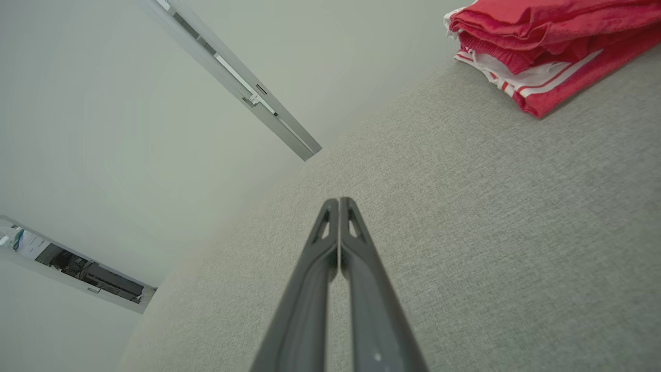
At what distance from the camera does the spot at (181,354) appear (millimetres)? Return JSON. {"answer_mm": 327}
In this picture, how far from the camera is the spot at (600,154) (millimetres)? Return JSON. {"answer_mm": 154}
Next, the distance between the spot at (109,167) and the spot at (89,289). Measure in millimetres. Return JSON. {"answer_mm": 435}
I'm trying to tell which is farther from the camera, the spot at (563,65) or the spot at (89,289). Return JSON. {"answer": "spot at (89,289)"}
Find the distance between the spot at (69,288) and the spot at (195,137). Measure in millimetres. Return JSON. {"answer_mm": 656}
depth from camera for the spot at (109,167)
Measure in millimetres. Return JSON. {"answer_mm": 801}
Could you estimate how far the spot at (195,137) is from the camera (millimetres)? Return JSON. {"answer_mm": 766}
